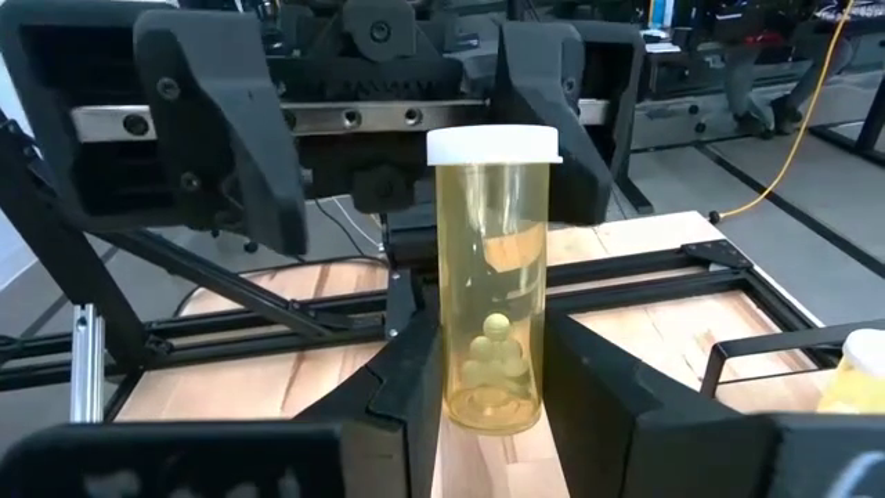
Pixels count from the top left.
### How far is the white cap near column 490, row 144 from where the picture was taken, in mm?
90 mm

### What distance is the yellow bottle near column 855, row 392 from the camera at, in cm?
20.6 cm

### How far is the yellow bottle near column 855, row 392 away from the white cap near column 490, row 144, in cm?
23.1 cm

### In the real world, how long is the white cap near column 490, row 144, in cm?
2.7 cm

